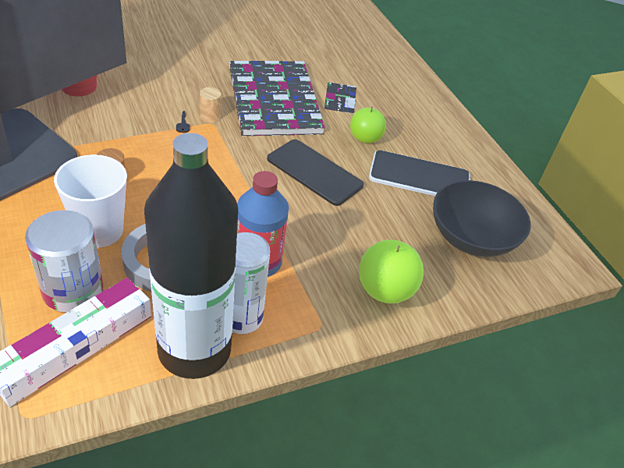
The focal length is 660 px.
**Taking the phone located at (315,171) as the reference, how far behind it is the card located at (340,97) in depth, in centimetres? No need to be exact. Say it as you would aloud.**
Sixteen centimetres

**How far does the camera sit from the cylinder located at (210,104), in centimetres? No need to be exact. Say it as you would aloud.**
One hundred seven centimetres

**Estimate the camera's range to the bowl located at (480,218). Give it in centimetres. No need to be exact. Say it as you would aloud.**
One hundred centimetres

